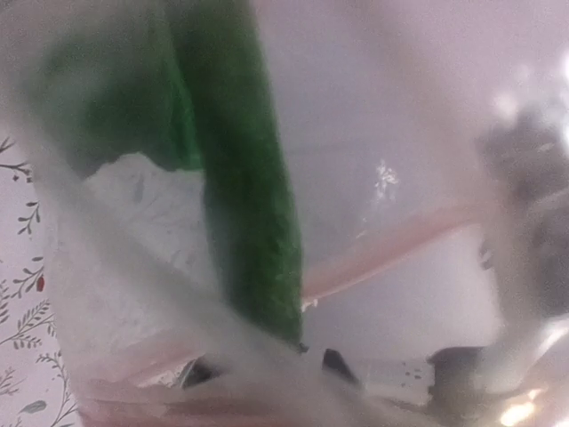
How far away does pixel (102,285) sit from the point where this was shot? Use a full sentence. The image puts pixel (102,285) at a depth of 21.9 cm.
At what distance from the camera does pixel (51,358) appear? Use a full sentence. Pixel (51,358) sits 16.2 cm from the camera.
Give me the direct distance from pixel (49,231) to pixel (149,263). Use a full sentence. A string stretched from pixel (49,231) to pixel (149,263) would measure 8.6 cm.
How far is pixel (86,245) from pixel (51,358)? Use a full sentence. Pixel (86,245) and pixel (51,358) are 9.8 cm apart.
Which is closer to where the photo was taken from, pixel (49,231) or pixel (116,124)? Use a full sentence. For pixel (49,231) versus pixel (116,124), closer to the camera is pixel (49,231).
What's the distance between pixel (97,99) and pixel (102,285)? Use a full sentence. From pixel (97,99) to pixel (102,285) it is 14.9 cm.
